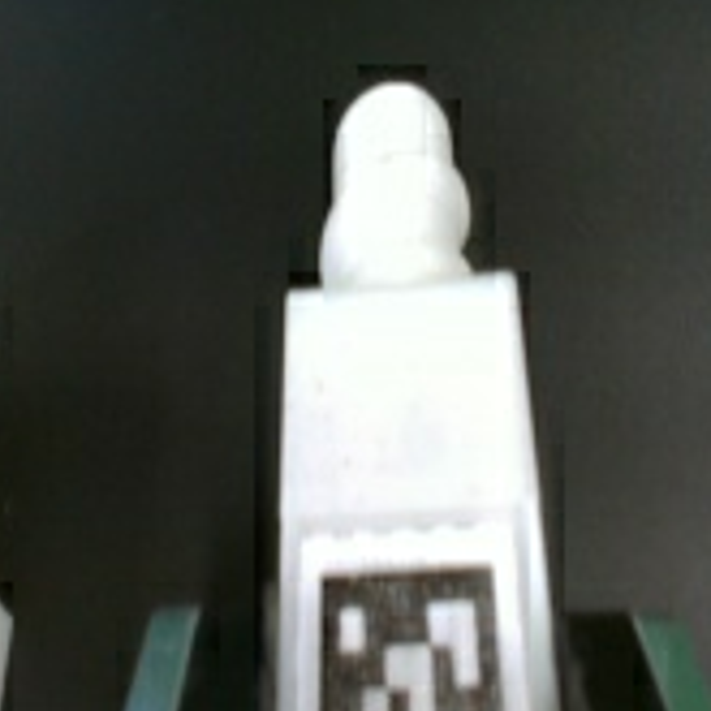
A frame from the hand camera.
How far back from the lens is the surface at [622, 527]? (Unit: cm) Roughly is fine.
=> 11
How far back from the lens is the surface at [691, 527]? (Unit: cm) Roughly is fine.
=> 11
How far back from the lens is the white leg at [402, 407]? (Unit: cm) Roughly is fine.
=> 8
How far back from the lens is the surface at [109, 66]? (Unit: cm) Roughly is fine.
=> 15
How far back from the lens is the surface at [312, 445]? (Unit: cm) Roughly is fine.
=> 8
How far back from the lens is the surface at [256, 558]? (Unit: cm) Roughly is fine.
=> 11
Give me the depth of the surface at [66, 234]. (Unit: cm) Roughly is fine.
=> 14
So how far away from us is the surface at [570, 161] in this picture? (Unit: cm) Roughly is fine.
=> 13
